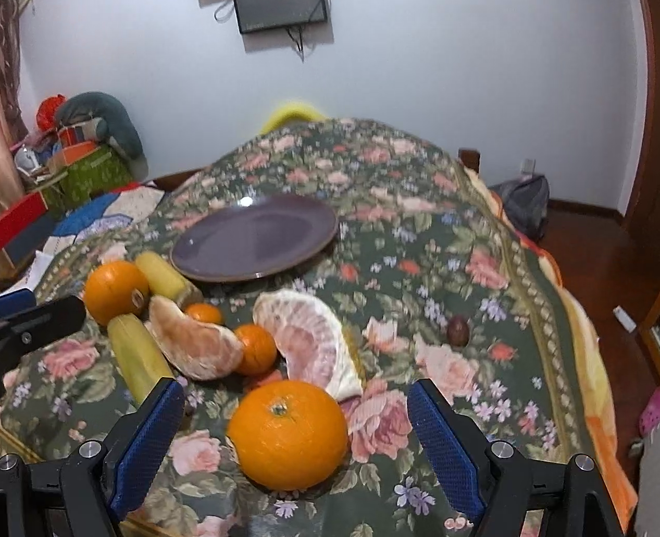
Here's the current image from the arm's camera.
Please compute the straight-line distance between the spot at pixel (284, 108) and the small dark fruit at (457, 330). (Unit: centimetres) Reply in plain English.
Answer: Between the spot at pixel (284, 108) and the small dark fruit at (457, 330), the distance is 148.2 cm.
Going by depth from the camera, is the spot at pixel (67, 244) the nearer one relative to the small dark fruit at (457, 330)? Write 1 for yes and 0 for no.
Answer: 0
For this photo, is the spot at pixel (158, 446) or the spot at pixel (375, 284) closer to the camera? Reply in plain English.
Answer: Between the spot at pixel (158, 446) and the spot at pixel (375, 284), the lens is nearest to the spot at pixel (158, 446).
